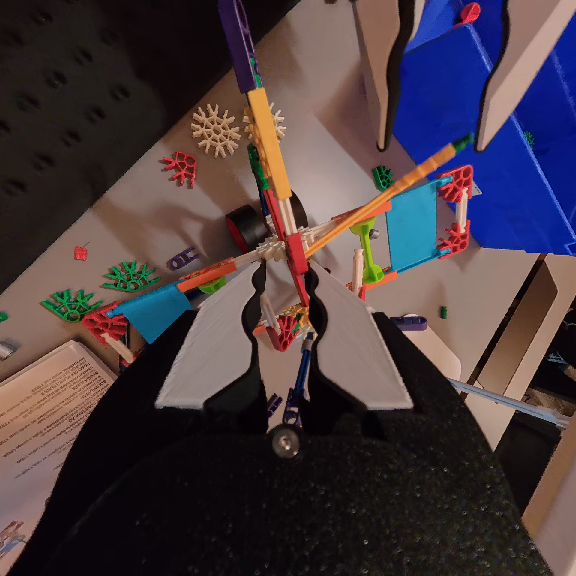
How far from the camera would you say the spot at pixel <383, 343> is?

Around 8.0 cm

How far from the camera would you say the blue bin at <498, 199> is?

Around 26.5 cm

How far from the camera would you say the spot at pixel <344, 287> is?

Around 10.9 cm

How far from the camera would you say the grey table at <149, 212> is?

Around 18.7 cm

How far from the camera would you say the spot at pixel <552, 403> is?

Around 178.3 cm

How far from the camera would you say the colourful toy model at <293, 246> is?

Around 11.6 cm

